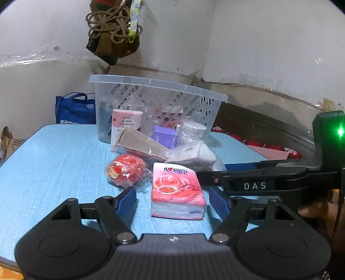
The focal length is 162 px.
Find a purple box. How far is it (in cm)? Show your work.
Pixel: (164, 136)
Edge pixels: (152, 134), (176, 140)
Apparent size = sqrt((176 - 152)**2 + (140 - 134)**2) = 25 px
Actual size ~ 4.0 cm
Depth = focal length * actual size / apparent size = 162 * 4.0 / 25 = 25.9 cm
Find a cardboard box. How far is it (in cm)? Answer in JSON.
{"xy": [139, 144], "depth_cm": 21.1}
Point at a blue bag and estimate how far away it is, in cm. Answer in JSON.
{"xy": [73, 111], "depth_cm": 70.2}
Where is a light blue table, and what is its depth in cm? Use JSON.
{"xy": [54, 163], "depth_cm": 19.8}
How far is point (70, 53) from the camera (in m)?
0.645
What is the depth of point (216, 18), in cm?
108.2
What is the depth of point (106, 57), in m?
0.684
